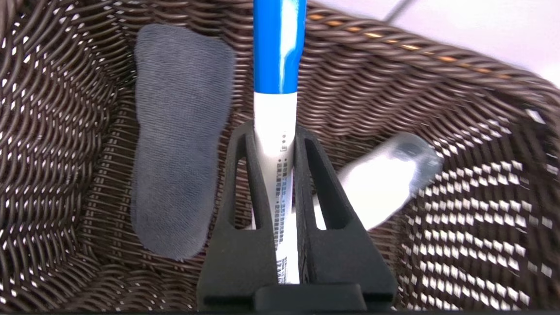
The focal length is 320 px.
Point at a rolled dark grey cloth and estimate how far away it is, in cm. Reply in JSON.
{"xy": [178, 137], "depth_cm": 16.9}
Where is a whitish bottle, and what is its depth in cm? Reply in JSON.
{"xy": [385, 180], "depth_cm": 21.4}
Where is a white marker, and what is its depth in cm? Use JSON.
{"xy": [276, 131], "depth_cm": 11.4}
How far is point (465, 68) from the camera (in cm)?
16.4
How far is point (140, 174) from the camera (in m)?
0.17
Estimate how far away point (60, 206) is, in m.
0.19
